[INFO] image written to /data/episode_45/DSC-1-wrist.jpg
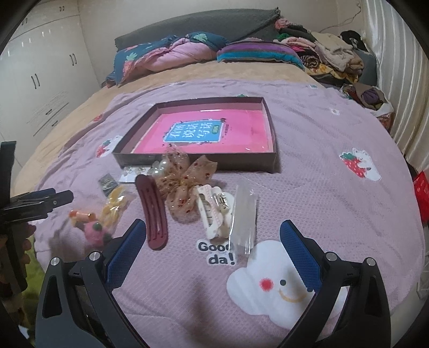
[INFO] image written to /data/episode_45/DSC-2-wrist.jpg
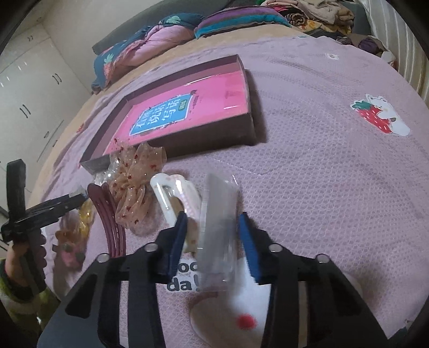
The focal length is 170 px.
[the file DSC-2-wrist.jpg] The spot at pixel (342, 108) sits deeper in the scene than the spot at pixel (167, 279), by 87 millimetres.
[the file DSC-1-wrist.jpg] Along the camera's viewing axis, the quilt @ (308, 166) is 244 millimetres out.
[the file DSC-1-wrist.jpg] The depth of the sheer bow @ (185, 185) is 224 millimetres.
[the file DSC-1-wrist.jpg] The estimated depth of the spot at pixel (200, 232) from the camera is 200 millimetres.
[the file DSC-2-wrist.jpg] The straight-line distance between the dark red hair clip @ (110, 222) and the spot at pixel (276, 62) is 397 millimetres.
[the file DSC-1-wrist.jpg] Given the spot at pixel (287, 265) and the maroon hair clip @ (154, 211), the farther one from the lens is the maroon hair clip @ (154, 211).
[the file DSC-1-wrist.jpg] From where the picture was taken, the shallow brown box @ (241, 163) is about 249 millimetres away.
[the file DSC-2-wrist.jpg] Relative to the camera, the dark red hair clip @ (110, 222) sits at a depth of 161 millimetres.
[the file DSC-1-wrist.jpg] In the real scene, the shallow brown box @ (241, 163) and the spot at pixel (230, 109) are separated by 226 millimetres, point to point.
